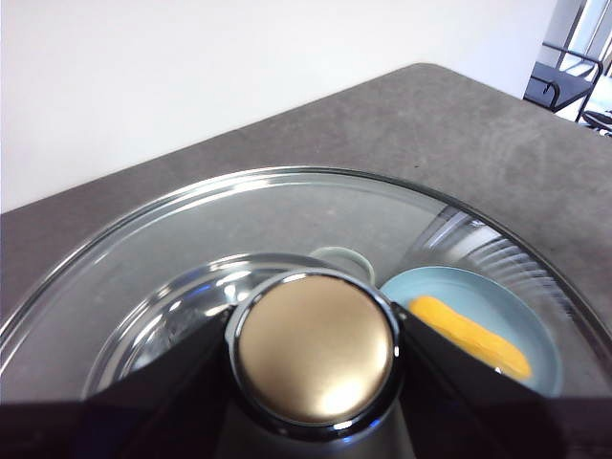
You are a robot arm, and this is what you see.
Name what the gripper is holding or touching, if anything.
The knob of a lid
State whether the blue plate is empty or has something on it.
The blue plate has a yellow object on it.
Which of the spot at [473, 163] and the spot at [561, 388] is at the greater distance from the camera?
The spot at [473, 163]
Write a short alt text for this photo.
A close view of a clear lid with a round tan-topped knob above a dark table, with a blue plate and a metal dish visible through the glass.
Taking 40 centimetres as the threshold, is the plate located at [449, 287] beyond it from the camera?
Yep
